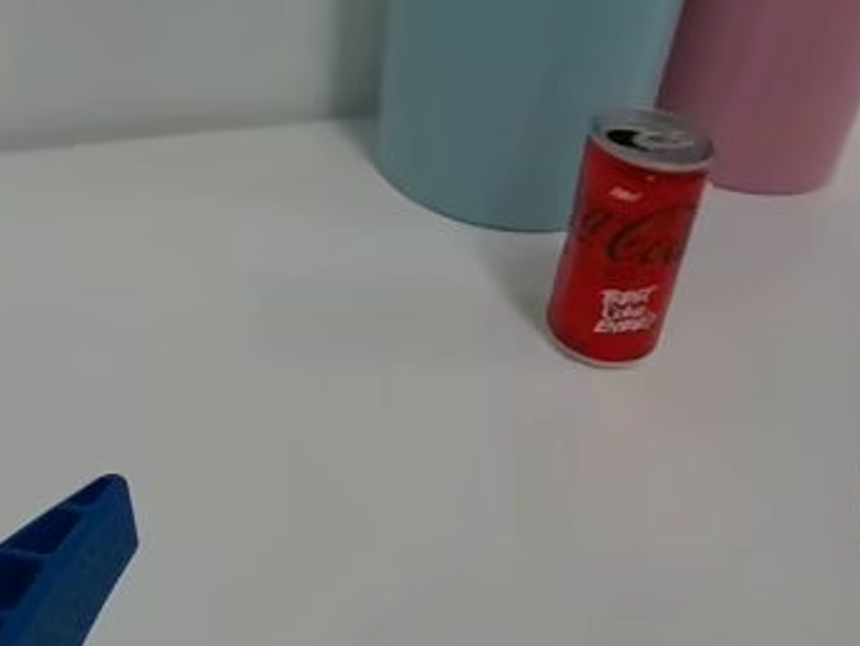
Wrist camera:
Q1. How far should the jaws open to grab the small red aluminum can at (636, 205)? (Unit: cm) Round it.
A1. 5 cm

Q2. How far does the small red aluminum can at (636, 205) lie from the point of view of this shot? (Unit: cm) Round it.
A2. 39 cm

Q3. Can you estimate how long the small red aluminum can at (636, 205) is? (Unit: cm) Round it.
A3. 11 cm

